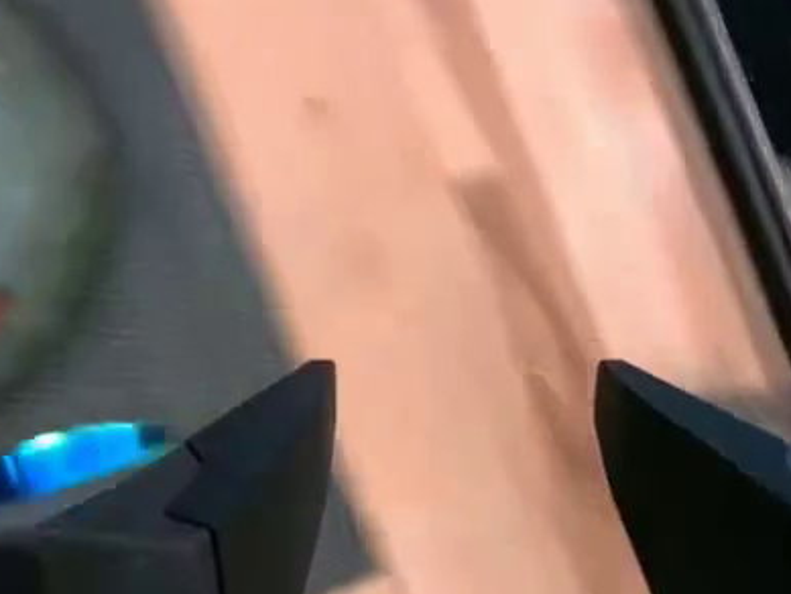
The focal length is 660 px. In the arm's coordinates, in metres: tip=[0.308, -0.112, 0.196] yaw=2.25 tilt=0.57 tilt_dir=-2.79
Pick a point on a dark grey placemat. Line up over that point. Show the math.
Dark grey placemat: pixel (173, 352)
Spot straight below the gripper: (362, 401)
Offset right in the image ~ -0.083 m
Offset up in the image ~ 0.021 m
Image right, in the arm's axes = (cos(yaw), sin(yaw)) = (cos(2.25), sin(2.25)) = (-0.628, 0.778)
Image up, in the arm's axes = (-sin(yaw), cos(yaw)) = (-0.778, -0.628)
Move = offset right * image right + offset up * image up = -0.083 * (-0.628, 0.778) + 0.021 * (-0.778, -0.628) = (0.036, -0.078) m
Target = tip + move = (0.308, -0.112) + (0.036, -0.078) = (0.344, -0.190) m
Length of the move = sqrt(0.036**2 + (-0.078)**2) = 0.086 m
Lined up to begin with (within 0.02 m)? 0.086 >= 0.02, so no
